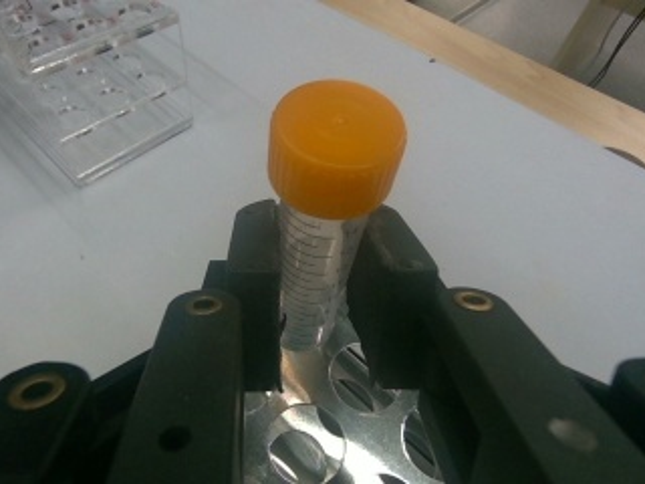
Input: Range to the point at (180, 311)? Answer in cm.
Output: 7.0 centimeters
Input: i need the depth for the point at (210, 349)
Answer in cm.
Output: 6.1 centimeters
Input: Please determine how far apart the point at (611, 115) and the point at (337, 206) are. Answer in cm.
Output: 39.7 centimeters
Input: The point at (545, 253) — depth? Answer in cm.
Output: 25.0 centimeters
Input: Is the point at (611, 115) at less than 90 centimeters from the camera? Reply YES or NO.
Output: YES
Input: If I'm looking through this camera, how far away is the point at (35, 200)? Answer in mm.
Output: 222 millimeters
